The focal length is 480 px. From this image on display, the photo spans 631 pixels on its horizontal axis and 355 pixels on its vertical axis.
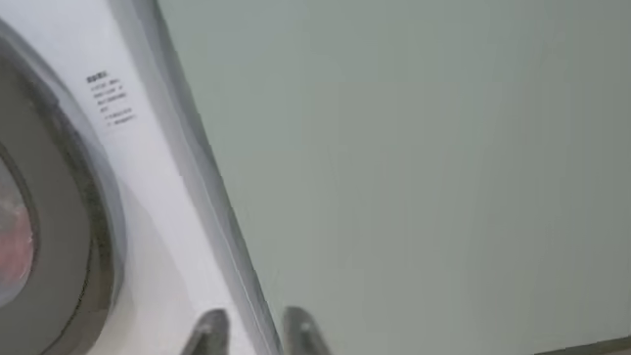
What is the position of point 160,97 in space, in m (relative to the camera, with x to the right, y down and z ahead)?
(-0.147, -0.076, 0.470)

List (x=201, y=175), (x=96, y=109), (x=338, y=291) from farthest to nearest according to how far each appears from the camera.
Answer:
(x=338, y=291) → (x=201, y=175) → (x=96, y=109)

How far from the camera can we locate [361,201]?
526mm

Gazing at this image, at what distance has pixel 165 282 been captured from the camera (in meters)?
0.531

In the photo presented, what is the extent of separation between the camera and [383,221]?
536mm

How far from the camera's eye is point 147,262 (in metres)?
0.520

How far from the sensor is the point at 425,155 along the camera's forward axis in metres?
0.513

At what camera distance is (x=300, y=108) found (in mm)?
488

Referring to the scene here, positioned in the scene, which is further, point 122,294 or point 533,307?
point 533,307

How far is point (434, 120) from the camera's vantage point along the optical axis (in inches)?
19.78

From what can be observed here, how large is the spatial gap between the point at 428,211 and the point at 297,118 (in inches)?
6.81

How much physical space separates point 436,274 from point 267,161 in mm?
237

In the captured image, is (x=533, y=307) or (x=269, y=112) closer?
(x=269, y=112)

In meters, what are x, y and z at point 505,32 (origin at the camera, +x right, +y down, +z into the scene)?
(0.165, -0.123, 0.479)

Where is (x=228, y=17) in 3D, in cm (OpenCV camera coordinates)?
(-7.8, -13.9, 45.6)

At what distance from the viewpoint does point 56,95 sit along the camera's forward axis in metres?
0.455

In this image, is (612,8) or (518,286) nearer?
(612,8)

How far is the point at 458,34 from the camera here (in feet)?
1.565

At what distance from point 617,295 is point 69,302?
2.099 ft

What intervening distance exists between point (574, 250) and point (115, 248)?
503 mm

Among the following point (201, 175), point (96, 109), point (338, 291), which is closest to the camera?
point (96, 109)

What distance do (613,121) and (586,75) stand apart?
5.8 centimetres

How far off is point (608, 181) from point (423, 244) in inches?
7.59
